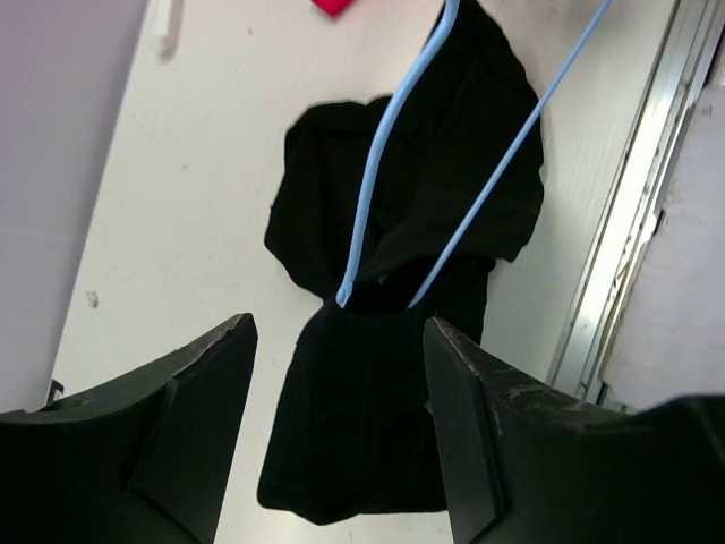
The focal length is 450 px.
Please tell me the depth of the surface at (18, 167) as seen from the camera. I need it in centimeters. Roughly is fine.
61 centimeters
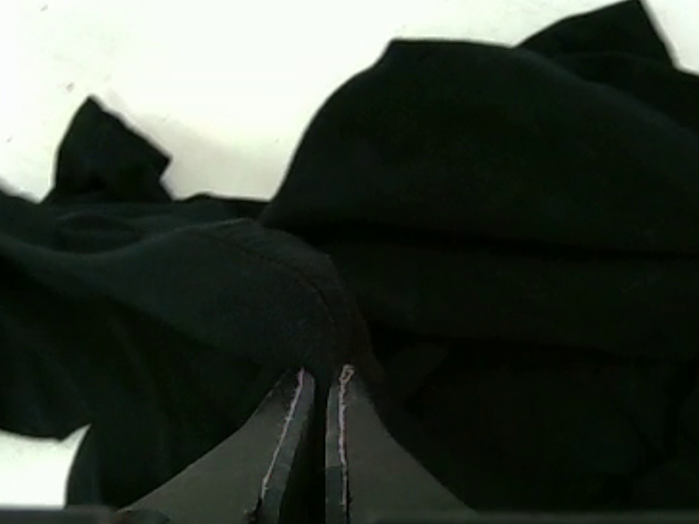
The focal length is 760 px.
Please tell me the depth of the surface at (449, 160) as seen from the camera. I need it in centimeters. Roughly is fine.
26 centimeters
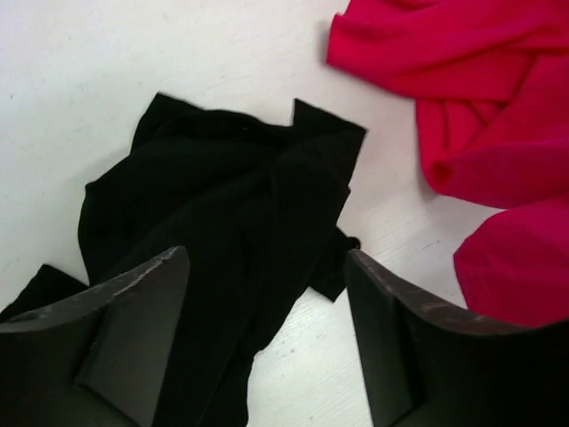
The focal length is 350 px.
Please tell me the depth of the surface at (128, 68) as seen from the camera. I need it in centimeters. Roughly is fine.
30 centimeters
